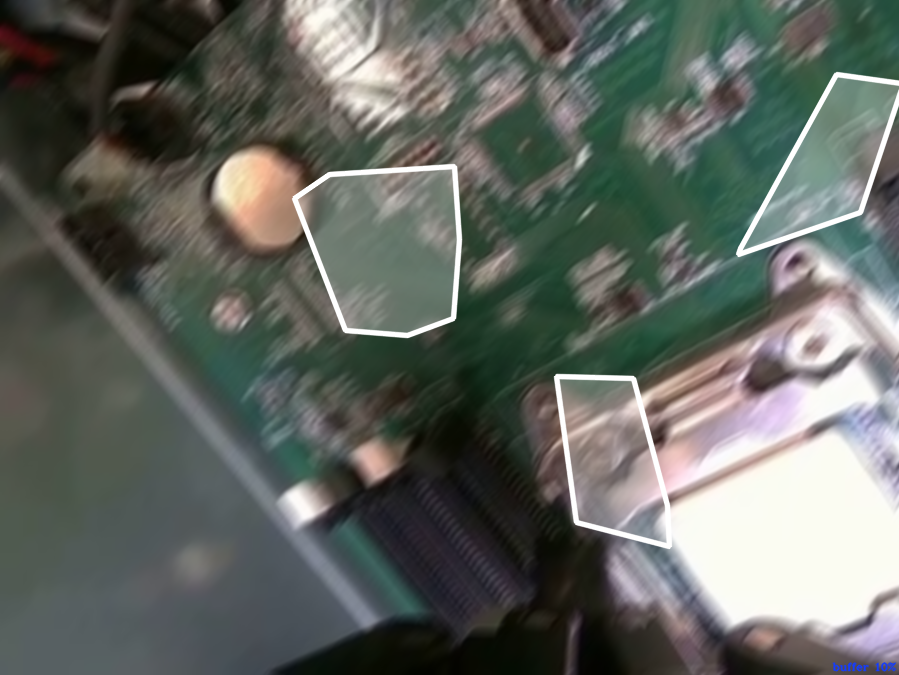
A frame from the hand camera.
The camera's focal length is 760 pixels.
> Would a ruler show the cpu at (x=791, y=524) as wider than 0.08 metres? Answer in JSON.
{"result": false}
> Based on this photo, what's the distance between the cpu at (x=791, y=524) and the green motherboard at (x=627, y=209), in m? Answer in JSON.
{"result_m": 0.070}
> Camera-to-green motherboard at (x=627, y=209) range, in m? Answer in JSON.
{"result_m": 0.139}
